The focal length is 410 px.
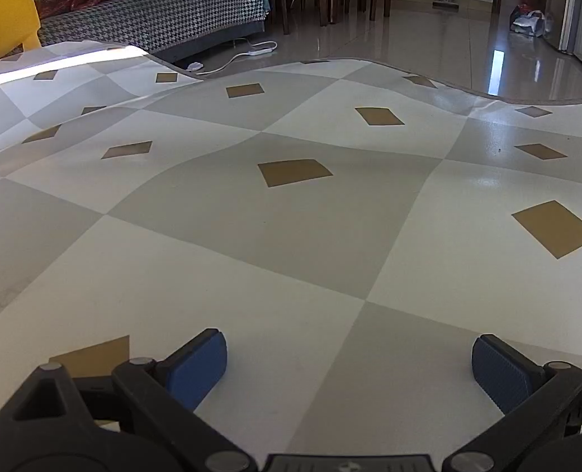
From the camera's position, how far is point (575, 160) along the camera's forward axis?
0.336m

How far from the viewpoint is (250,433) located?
0.135 meters

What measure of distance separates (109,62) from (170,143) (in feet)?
1.824

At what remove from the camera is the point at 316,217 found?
0.233 metres

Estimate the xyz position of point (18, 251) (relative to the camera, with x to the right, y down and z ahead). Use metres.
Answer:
(-0.180, 0.009, 0.231)

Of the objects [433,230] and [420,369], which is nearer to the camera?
[420,369]

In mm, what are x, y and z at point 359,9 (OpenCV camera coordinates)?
(477, -1741, 2830)

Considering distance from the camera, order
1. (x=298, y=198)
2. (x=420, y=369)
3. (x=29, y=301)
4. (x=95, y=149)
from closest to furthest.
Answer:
(x=420, y=369)
(x=29, y=301)
(x=298, y=198)
(x=95, y=149)

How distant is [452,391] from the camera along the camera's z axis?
139mm

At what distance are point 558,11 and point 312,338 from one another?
3.043m

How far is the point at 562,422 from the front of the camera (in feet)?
0.200

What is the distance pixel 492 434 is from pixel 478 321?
116 mm

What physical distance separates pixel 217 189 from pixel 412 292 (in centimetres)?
14.2

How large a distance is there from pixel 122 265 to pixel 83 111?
0.577 meters

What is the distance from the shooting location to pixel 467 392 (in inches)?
5.40

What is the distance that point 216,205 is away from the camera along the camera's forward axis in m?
0.249

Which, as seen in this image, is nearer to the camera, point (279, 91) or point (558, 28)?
point (279, 91)

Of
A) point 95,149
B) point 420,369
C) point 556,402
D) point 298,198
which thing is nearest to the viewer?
point 556,402

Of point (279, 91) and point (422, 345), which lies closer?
point (422, 345)

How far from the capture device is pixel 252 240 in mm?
220

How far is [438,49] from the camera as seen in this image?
2.033 m

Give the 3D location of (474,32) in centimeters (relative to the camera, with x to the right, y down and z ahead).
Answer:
(130.7, -152.0, 259.7)

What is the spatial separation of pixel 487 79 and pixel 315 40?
3.066ft
